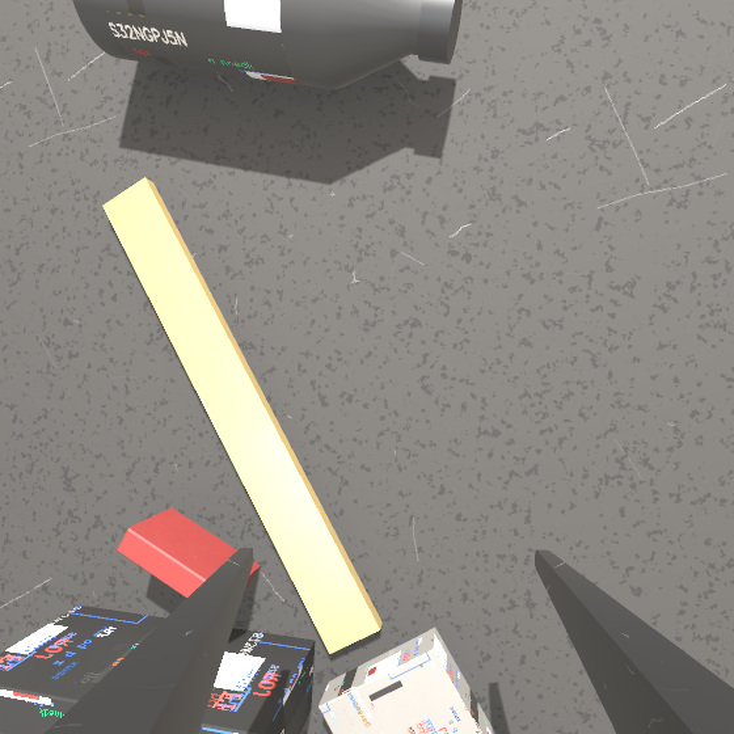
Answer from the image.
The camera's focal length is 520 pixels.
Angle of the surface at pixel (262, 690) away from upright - 0°
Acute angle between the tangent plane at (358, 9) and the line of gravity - 50°
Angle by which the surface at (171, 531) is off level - 90°
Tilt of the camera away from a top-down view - 10°
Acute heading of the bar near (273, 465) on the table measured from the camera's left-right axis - 61°
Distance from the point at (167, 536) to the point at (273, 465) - 60 millimetres
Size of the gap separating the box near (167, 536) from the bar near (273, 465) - 15 millimetres
